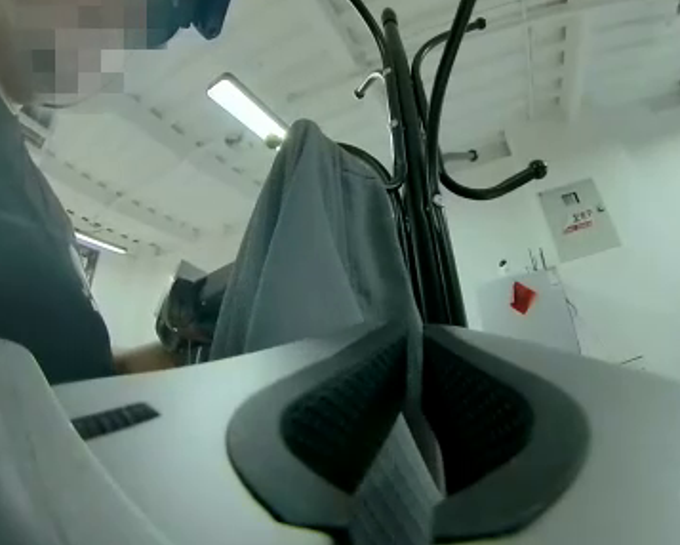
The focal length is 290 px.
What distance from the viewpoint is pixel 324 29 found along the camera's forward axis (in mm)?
1165

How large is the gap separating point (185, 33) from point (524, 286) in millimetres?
2578

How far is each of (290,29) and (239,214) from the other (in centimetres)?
260.3

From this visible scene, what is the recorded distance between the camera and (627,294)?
1.35 metres

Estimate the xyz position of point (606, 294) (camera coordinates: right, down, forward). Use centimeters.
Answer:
(170.3, 27.5, 143.2)

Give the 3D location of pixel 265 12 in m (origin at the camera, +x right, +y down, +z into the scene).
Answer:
(-0.524, -1.388, 1.222)

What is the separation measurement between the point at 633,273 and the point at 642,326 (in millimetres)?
371

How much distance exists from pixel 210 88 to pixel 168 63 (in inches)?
26.30

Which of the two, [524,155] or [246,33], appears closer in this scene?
[246,33]

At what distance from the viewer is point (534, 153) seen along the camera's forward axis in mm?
1819

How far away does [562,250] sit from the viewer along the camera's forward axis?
1.62 meters

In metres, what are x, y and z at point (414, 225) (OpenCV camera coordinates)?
(0.062, -0.038, 0.237)

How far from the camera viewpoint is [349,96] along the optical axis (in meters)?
1.82

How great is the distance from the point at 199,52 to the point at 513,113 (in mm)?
2449

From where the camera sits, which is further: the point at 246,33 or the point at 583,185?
the point at 583,185

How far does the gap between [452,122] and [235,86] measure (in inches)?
66.61

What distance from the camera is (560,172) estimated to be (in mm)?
1676

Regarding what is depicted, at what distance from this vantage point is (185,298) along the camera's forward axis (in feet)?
0.91

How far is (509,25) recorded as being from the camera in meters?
1.07

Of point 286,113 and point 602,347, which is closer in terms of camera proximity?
point 602,347

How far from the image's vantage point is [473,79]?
5.108ft
